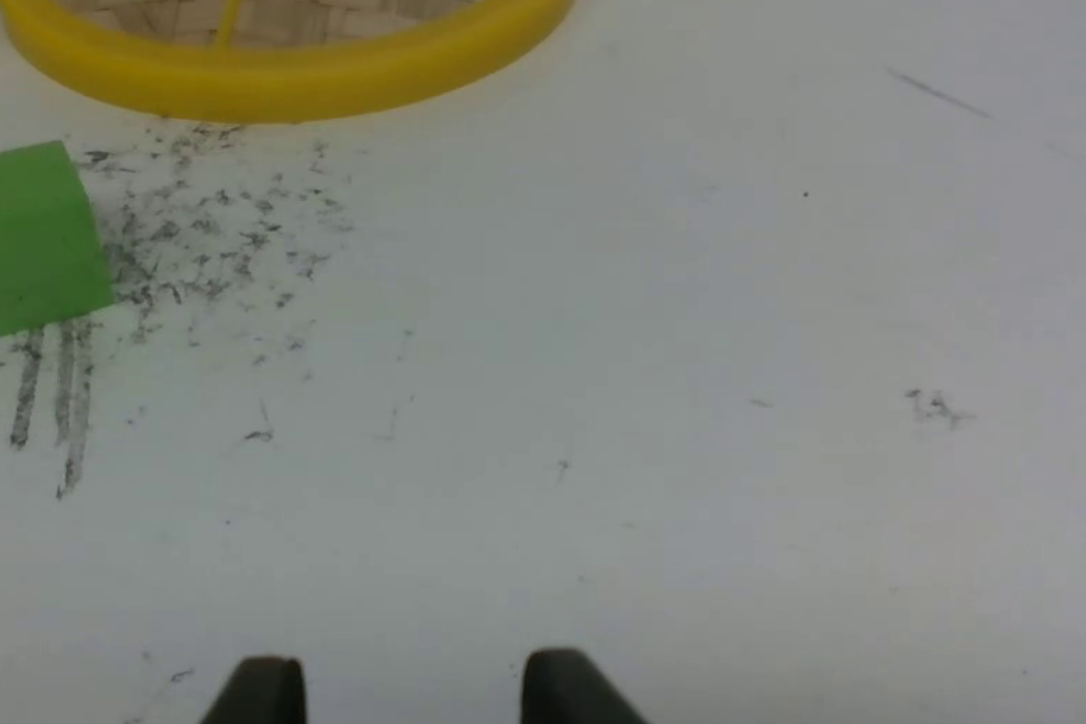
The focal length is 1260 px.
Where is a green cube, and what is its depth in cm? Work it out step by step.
Position in the image: (16, 197)
Edge pixels: (0, 154), (53, 321)
Size in the image = sqrt((53 - 0)**2 + (321 - 154)**2) = 175 px
True size ~ 4.6 cm
Depth = focal length * true size / size in the image = 1260 * 4.6 / 175 = 33.1 cm
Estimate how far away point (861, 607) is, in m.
0.262
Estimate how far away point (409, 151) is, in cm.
39.8
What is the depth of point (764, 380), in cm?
31.4
